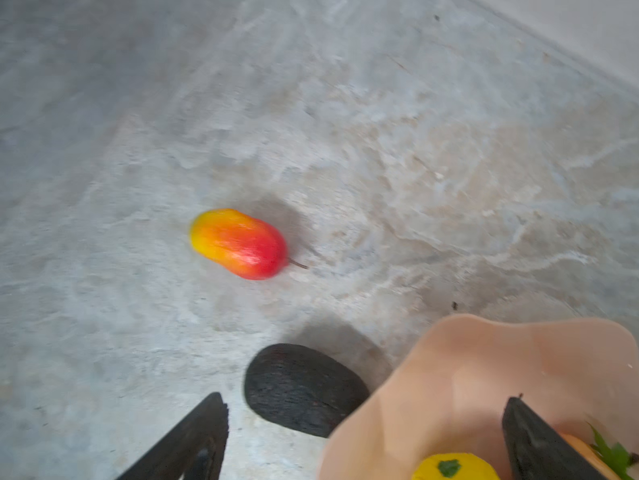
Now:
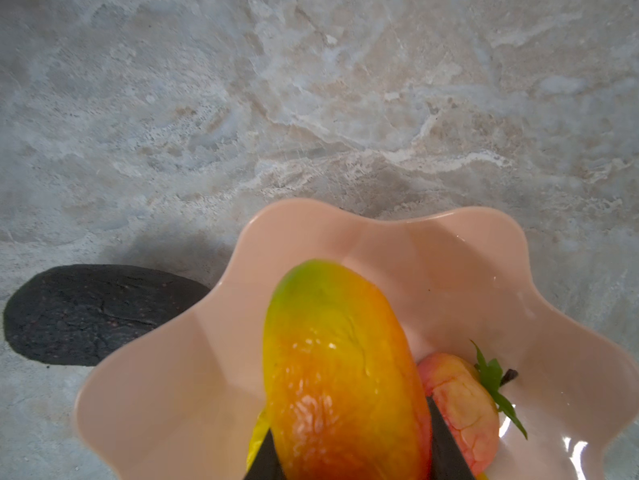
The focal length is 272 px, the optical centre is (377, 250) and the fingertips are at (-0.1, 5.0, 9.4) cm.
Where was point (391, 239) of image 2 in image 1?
[515, 336]
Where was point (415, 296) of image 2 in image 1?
[529, 379]
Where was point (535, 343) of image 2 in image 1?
out of view
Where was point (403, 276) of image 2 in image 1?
[519, 364]
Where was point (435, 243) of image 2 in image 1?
[554, 342]
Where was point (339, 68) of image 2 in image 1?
[446, 196]
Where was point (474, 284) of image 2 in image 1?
[588, 375]
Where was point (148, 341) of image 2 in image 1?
[347, 426]
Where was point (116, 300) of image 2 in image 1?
[319, 386]
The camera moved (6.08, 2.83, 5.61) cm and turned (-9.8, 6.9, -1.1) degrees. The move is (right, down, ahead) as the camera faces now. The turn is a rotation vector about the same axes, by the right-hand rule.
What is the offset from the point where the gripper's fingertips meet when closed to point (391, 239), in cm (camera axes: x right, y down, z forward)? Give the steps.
Match in image 1: (515, 336)
Lens distortion: small
Without the rotation = (515, 336) rotated by (9.8, -6.9, 1.1) degrees = (471, 286)
Disparity in x = 471 - 391 = 80 px
Pixels from centre = 471 - 377 = 94 px
Depth = (focal length · move right - pixels from centre · move ahead) / disparity = (272 · 6.08 - 94 · 5.61) / 80 = (1653.76 - 527.34) / 80 = 1126.42 / 80 = 14.1 cm
Right of the camera = (x - centre x) · depth / focal length = (391 - 377) · 14.1 / 272 = 0.7 cm
Down from the camera = (y - centre y) · depth / focal length = (239 - 250) · 14.1 / 272 = -0.6 cm
From the fingertips = (right, down, depth) - fingertips = (0.7, -0.6, 14.1) - (-0.1, 5.0, 9.4) = (0.8, -5.6, 4.7) cm
Between the fingers? no
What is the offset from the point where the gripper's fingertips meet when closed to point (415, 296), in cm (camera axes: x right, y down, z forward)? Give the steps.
Match in image 1: (529, 379)
Lens distortion: small
Without the rotation = (529, 379) rotated by (9.8, -6.9, 1.1) degrees = (479, 323)
Disparity in x = 479 - 415 = 64 px
Pixels from centre = 479 - 377 = 102 px
Depth = (focal length · move right - pixels from centre · move ahead) / disparity = (272 · 6.08 - 102 · 5.61) / 64 = (1653.76 - 572.22) / 64 = 1081.54 / 64 = 16.9 cm
Right of the camera ≈ 2.4 cm
Down from the camera ≈ 2.7 cm
From the fingertips = (right, down, depth) - fingertips = (2.4, 2.7, 16.9) - (-0.1, 5.0, 9.4) = (2.5, -2.3, 7.5) cm
Between the fingers? no
